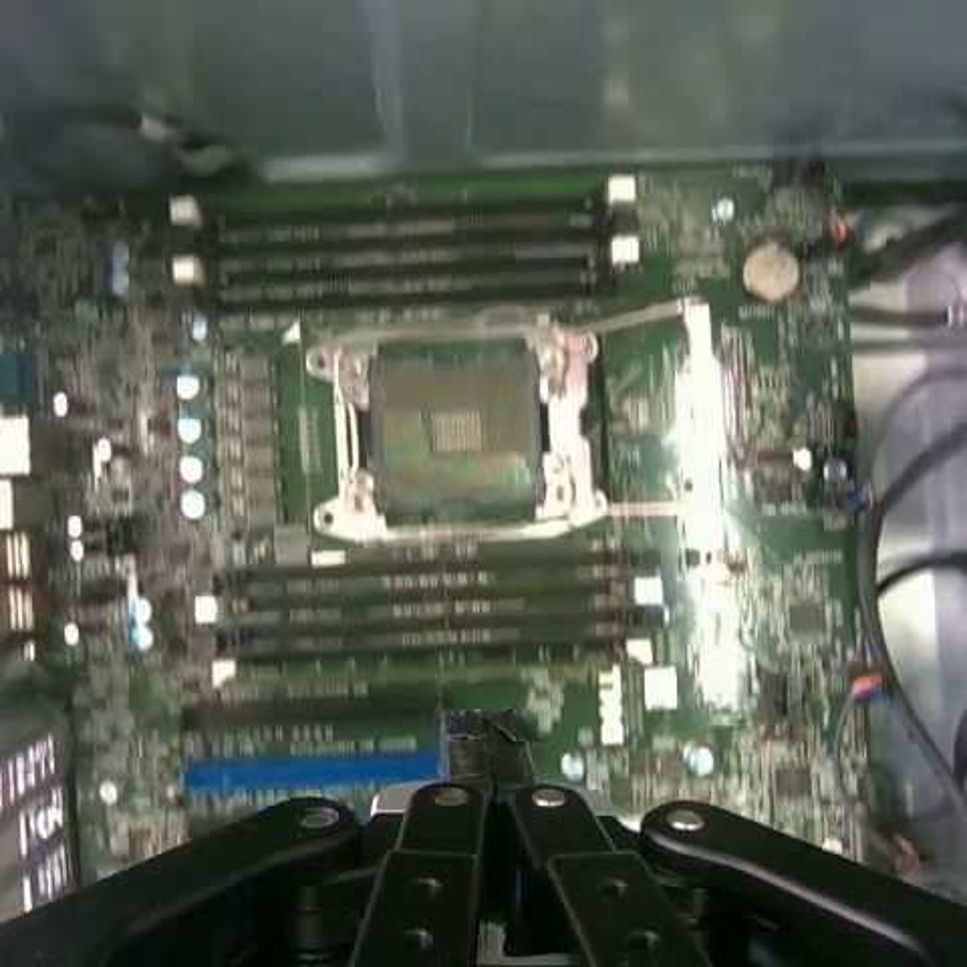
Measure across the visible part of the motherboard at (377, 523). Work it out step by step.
Real size ≈ 28.8 cm
Edge pixels: (43, 535), (863, 507)
Size in pixels = sqrt((863 - 43)^2 + (535 - 507)^2) = 820 px
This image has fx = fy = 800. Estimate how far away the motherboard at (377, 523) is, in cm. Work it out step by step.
Depth = focal length * real size / size in pixels = 800 * 28.8 / 820 = 28.1 cm
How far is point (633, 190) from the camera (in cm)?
26.4
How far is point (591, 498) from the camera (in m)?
0.277
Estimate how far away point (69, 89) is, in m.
0.217
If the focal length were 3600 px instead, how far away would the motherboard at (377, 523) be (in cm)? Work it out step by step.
Depth = focal length * real size / size in pixels = 3600 * 28.8 / 820 = 126.4 cm
